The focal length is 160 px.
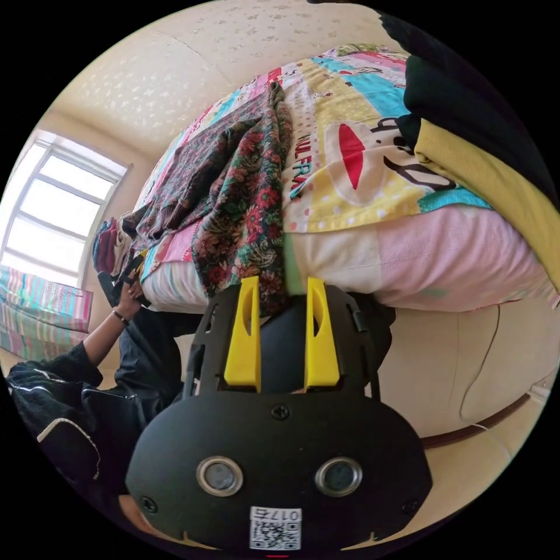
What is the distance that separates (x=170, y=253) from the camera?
0.287 meters

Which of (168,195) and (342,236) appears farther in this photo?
(168,195)

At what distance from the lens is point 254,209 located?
0.182 meters

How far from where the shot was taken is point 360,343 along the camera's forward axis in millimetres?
71

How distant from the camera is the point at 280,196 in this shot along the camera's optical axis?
17.3cm

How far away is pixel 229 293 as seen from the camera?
0.100 metres

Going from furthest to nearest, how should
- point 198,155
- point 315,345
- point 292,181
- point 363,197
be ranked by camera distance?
point 198,155 > point 292,181 > point 363,197 > point 315,345

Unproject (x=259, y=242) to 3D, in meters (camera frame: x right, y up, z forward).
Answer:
(-0.024, 0.050, 0.181)

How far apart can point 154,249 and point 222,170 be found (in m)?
0.302

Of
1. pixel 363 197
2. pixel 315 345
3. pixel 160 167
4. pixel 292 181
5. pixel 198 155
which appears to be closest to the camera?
pixel 315 345

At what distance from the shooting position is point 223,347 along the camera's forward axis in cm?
7.0

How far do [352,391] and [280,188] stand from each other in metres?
0.200

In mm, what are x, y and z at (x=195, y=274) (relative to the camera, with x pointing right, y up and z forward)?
(-140, 20, 250)

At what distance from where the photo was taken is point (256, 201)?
7.13 inches

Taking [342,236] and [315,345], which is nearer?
[315,345]

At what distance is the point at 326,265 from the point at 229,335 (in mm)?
122

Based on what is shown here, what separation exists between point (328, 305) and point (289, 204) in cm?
13.0

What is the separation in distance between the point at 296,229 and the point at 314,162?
0.320ft

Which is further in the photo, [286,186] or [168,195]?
[168,195]

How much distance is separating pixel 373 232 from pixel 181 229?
0.338m

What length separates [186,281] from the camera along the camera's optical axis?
267 millimetres

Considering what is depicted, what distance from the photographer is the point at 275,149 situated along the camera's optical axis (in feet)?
0.572

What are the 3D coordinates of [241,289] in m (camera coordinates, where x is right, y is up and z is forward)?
(-0.025, -0.002, 0.102)
